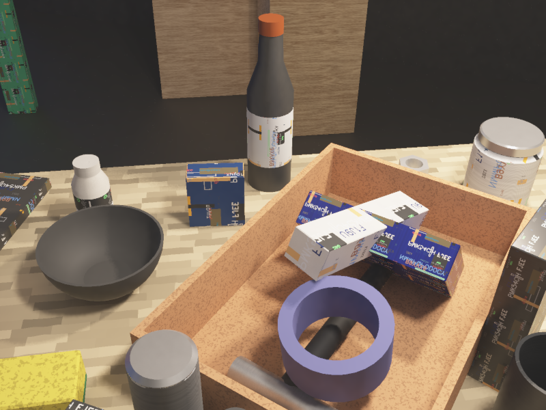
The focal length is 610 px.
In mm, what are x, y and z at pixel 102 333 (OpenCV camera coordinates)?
(-176, 132, 633)

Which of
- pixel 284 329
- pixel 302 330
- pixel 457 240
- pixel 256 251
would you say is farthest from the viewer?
pixel 457 240

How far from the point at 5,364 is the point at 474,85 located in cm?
258.6

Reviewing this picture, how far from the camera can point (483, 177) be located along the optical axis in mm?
768

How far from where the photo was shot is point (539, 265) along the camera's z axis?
0.487 m

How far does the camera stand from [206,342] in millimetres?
622

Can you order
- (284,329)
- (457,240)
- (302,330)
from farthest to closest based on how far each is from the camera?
1. (457,240)
2. (302,330)
3. (284,329)

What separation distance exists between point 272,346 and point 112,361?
159 millimetres

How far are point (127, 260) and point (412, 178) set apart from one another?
0.355 metres

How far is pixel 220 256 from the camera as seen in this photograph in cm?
61.9

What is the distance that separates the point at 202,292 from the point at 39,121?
206.9cm

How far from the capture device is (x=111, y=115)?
249.2 cm

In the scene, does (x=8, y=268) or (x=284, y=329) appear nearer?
(x=284, y=329)

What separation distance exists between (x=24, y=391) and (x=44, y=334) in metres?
0.106

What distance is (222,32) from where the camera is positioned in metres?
2.469

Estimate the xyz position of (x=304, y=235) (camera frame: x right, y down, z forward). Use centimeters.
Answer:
(2.9, 2.8, 56.5)

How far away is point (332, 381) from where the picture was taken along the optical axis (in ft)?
1.677

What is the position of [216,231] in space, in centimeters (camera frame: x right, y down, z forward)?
(-7.1, 3.3, 76.6)

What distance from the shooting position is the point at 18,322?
642 mm

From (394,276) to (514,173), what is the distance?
20.2 cm

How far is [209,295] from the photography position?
2.056 feet

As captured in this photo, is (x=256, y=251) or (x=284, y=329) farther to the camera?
(x=256, y=251)
